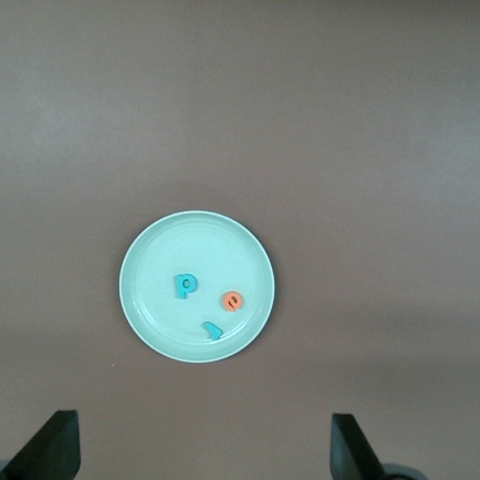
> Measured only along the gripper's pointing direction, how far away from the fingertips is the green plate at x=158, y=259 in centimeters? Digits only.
40.3
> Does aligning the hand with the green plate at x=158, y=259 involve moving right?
Nope.
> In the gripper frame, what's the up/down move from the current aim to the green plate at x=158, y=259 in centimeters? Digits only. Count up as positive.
2.4
